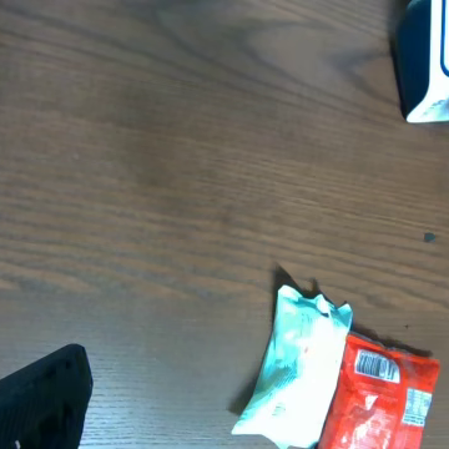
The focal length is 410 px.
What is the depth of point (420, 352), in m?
0.41
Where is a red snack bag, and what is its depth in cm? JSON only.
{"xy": [388, 376], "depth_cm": 36.5}
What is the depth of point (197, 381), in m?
0.34
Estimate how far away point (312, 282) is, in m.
0.39
